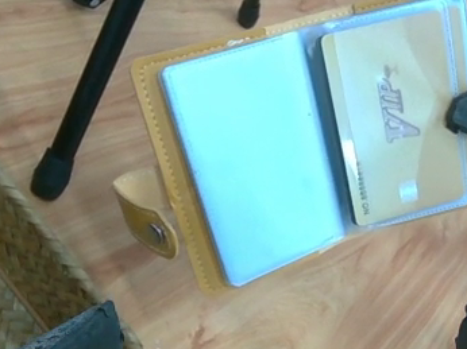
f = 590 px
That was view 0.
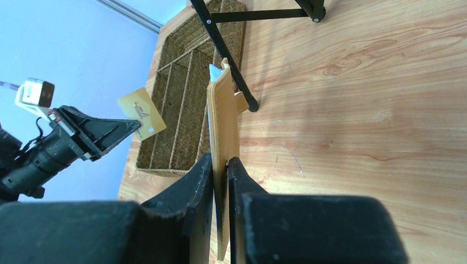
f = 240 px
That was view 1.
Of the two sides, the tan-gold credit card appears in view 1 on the left.
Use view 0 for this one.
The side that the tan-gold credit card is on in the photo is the right.
